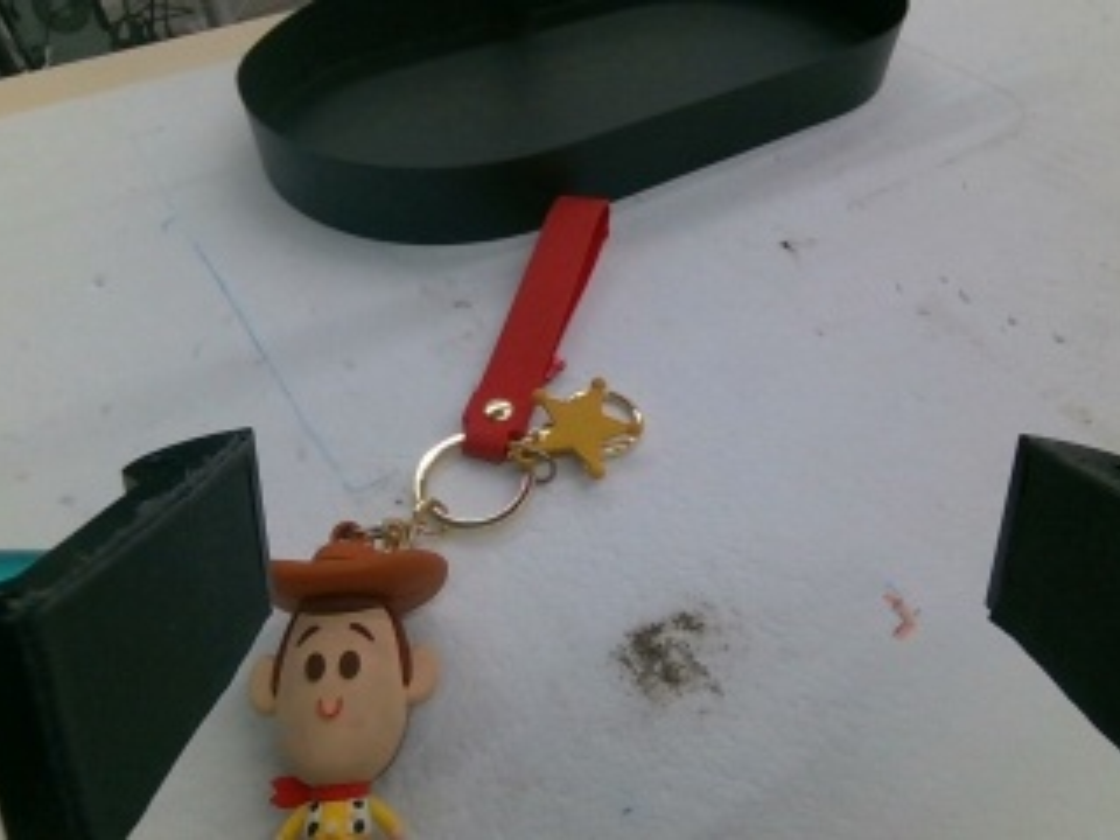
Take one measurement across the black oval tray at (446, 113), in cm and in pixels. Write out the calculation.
Physical size ≈ 22.7 cm
Edges: (253, 120), (820, 120)
Apparent size = 820 - 253 = 567 px
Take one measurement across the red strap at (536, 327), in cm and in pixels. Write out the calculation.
Physical size ≈ 1.7 cm
Edges: (508, 316), (560, 338)
Apparent size = √((560 - 508)² + (338 - 316)²) = 56 px
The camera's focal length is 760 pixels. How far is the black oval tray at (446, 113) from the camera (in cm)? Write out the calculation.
Distance = focal length × physical size / apparent size = 760 × 22.7 / 567 = 30.4 cm
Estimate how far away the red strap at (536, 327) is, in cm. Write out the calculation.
Distance = focal length × physical size / apparent size = 760 × 1.7 / 56 = 23.1 cm
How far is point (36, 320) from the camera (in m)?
0.237
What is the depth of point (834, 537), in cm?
18.9
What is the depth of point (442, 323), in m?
0.238
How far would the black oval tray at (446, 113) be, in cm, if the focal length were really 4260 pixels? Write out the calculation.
Distance = focal length × physical size / apparent size = 4260 × 22.7 / 567 = 170.6 cm
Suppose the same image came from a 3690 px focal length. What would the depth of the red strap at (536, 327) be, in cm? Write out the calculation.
Distance = focal length × physical size / apparent size = 3690 × 1.7 / 56 = 112.0 cm
